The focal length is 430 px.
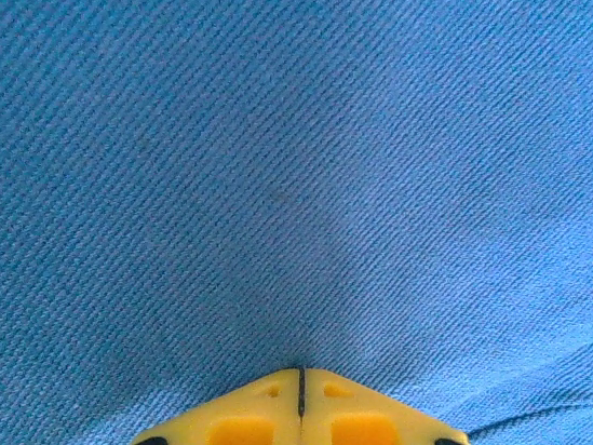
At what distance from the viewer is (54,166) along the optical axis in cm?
6.5

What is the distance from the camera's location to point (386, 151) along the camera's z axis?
78mm

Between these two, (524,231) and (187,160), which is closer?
(187,160)

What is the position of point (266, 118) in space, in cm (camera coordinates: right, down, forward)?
(-0.5, -1.7, 7.1)

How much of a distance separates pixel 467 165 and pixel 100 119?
6.6 centimetres

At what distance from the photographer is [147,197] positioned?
0.070 meters

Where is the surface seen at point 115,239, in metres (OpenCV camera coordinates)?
(-0.030, 0.003, 0.070)

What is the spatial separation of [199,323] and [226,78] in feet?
0.142

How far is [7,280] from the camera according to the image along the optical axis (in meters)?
0.068

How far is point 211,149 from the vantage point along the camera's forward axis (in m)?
0.070

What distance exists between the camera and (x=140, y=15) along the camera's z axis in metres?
0.062

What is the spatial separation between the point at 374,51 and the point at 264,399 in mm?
64

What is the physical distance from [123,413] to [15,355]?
2.2 cm

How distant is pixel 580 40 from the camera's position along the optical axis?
8.1cm

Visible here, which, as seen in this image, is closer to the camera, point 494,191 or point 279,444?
point 279,444

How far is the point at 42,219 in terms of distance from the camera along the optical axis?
6.7 centimetres

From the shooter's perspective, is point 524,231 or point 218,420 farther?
point 524,231

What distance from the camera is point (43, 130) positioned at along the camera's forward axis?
63 mm

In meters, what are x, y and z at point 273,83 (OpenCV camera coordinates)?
(-0.004, -0.023, 0.070)

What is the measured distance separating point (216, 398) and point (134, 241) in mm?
36
